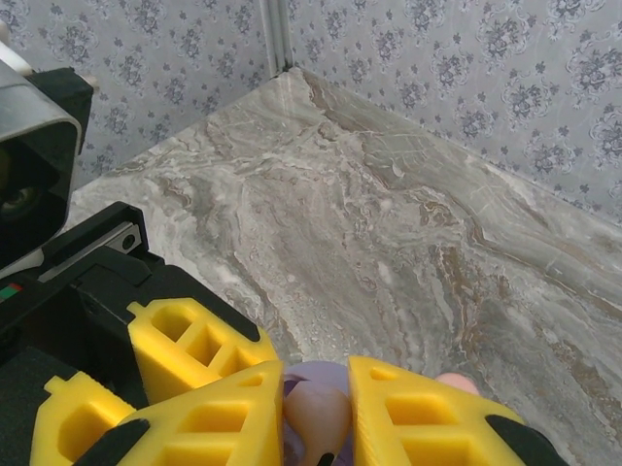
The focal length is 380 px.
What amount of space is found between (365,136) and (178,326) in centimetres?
55.6

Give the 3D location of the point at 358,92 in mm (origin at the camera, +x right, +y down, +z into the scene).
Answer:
(87, -266, 716)

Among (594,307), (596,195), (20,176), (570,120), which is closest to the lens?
(20,176)

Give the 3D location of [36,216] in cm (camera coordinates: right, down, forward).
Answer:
(-6.0, -0.4, 8.1)

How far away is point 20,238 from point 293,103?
654 mm

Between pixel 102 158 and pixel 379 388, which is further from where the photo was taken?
pixel 102 158

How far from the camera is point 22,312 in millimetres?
98

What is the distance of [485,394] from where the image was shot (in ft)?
1.222

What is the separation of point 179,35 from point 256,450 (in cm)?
71.9

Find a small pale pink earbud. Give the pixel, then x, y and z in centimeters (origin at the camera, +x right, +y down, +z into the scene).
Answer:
(317, 413), at (0.1, 4.1, 8.7)

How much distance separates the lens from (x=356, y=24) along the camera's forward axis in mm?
624

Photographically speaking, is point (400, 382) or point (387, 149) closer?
point (400, 382)

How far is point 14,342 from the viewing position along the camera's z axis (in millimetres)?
96

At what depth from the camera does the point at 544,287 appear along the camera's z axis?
439 mm

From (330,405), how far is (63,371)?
0.065 metres

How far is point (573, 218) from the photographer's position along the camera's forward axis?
0.497 meters

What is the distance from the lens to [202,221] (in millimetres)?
531

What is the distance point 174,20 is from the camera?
61.7 cm
